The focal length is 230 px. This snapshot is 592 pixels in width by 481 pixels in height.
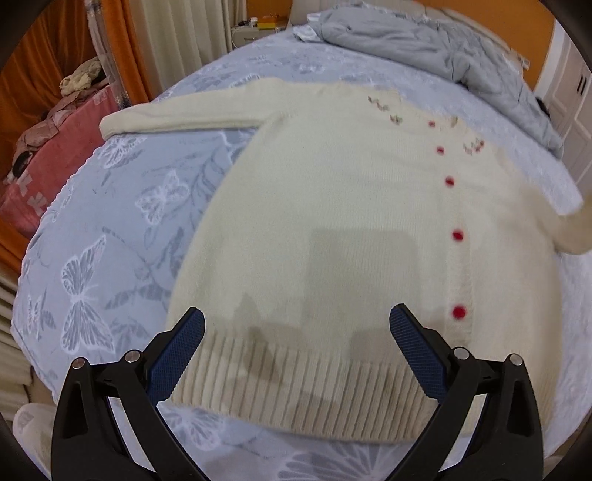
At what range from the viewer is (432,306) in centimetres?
16.2

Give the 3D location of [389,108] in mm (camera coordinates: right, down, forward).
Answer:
(175, -243, 344)

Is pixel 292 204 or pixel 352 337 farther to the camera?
pixel 292 204

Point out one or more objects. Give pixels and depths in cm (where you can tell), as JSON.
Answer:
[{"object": "small cream knit cardigan", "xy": [333, 222], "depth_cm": 21.0}, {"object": "blue butterfly bedspread", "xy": [111, 222], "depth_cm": 20.1}, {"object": "crumpled grey-blue quilt", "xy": [426, 44]}]

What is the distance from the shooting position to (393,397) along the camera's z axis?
127 mm

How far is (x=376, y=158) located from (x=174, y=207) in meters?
0.245

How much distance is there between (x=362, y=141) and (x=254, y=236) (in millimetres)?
200

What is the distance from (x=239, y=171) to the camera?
22.8cm

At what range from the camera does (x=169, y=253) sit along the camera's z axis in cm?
18.7

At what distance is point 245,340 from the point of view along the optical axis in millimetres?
154

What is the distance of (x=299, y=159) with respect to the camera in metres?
0.251

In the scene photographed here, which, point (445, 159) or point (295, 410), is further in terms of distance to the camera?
point (445, 159)

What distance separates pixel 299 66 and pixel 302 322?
1.886 ft

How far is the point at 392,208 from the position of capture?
22.1cm

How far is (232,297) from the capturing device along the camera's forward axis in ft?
0.560

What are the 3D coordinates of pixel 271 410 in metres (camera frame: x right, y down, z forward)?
(-0.017, 0.122, 0.129)

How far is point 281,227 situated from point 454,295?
17.3cm

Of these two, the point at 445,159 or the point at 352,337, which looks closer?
the point at 352,337
